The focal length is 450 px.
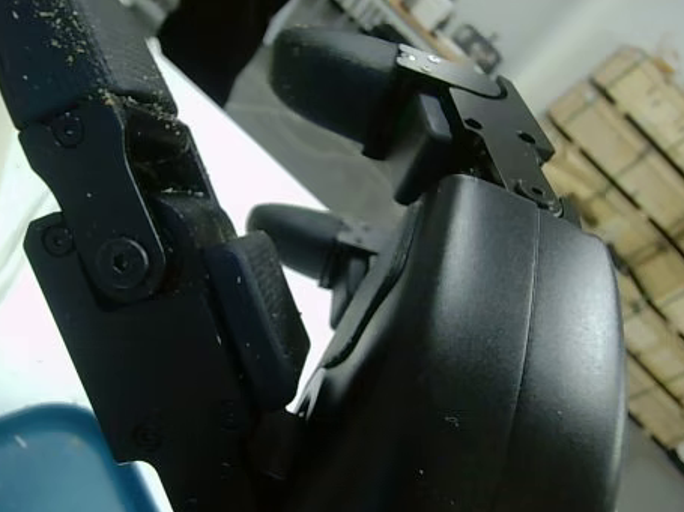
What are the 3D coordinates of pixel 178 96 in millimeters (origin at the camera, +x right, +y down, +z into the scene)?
(-175, -169, 480)

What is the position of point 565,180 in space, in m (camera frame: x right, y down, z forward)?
(1.346, -0.449, 2.888)

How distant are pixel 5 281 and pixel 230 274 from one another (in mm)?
230

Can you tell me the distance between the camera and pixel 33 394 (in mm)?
205

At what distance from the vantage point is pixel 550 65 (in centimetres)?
322.3

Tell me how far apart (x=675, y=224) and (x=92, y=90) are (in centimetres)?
331.7

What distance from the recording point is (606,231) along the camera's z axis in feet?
9.366

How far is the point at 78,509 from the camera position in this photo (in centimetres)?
18.3

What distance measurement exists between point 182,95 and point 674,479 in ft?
12.565

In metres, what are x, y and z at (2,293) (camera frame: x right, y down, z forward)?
(-0.180, 0.020, 0.225)

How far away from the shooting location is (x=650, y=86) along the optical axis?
267.0 centimetres

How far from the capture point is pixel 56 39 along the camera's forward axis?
66 mm

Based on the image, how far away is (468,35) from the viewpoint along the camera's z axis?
132.51 inches

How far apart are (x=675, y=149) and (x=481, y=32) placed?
145.9 cm

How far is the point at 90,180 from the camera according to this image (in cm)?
6.7

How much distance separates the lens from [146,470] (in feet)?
0.687

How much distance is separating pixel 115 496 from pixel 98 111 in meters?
0.198

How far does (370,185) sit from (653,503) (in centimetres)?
238.5
